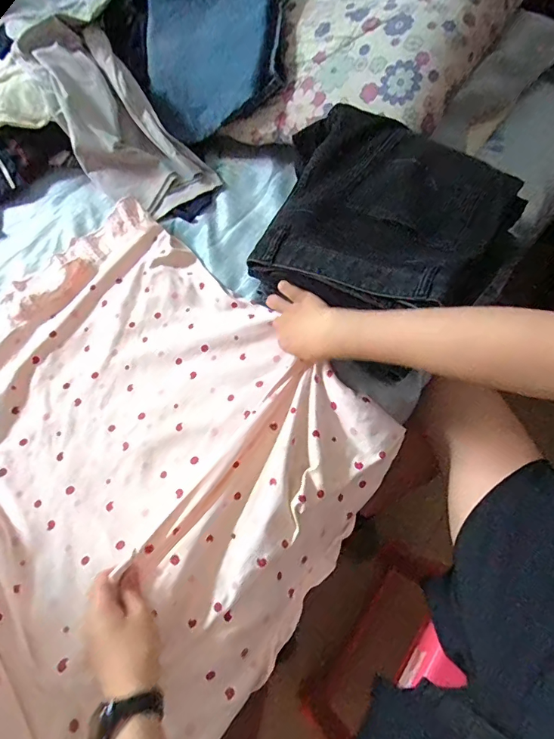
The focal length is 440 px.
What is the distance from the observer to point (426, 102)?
1.837 ft

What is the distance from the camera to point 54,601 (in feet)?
1.453

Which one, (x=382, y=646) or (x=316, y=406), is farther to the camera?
(x=382, y=646)

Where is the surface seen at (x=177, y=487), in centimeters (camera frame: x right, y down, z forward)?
(-11.1, 13.3, 49.3)

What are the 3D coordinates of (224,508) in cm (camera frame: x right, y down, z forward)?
(-5.7, 15.2, 47.9)

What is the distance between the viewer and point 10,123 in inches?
26.56

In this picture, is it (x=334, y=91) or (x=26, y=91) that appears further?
(x=26, y=91)

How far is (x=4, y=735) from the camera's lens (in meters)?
0.366

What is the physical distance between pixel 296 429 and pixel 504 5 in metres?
0.656

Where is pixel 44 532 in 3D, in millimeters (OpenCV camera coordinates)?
(-256, 180, 485)

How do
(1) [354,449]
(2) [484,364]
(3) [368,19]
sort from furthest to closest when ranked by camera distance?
(3) [368,19] > (1) [354,449] > (2) [484,364]

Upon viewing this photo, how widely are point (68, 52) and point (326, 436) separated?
0.712m

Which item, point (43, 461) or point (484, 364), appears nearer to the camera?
point (484, 364)

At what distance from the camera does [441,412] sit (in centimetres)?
57.6

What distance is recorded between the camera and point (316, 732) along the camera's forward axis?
2.090 feet

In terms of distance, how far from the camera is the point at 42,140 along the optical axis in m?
0.719

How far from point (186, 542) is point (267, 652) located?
14.2 centimetres

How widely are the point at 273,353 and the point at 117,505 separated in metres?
0.254

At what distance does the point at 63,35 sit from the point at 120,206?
31.4 centimetres

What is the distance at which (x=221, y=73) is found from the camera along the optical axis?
65.8 cm

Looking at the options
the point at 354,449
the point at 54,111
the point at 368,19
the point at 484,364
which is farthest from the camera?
the point at 54,111

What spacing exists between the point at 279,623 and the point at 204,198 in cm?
59.4

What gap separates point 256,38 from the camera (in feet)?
2.035
